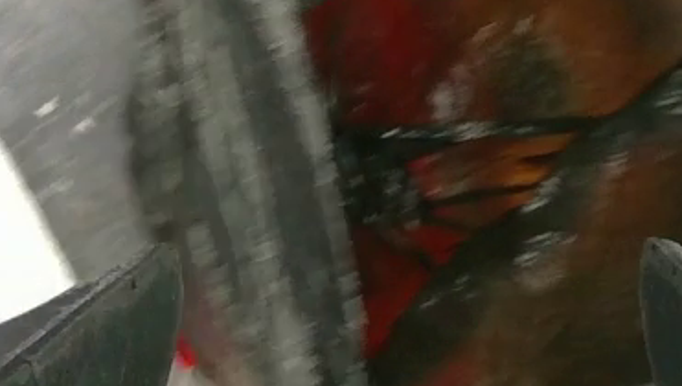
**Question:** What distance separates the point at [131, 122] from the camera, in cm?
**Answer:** 53.2

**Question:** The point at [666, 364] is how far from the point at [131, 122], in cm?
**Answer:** 45.2

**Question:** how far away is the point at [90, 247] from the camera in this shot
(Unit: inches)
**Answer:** 19.7

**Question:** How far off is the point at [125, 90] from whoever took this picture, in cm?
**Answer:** 53.7

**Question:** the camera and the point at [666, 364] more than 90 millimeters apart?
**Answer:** yes

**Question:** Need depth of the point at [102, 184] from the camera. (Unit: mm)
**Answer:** 514

